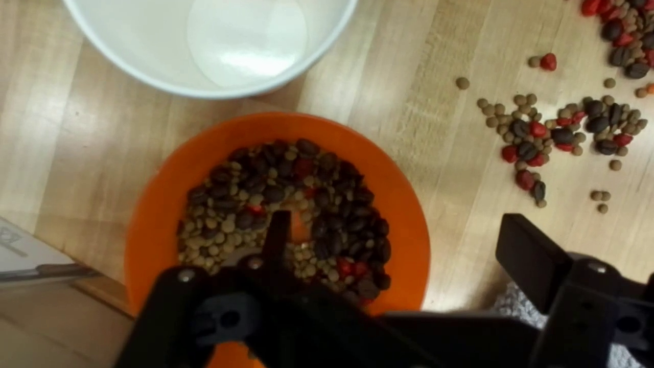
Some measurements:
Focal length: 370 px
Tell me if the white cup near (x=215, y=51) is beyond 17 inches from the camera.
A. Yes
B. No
B. No
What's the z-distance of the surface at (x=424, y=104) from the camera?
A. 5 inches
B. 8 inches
B. 8 inches
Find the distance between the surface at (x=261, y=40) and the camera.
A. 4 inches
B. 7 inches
B. 7 inches
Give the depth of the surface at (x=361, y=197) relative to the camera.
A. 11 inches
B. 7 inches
B. 7 inches
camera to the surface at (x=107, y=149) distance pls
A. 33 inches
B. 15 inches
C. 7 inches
C. 7 inches
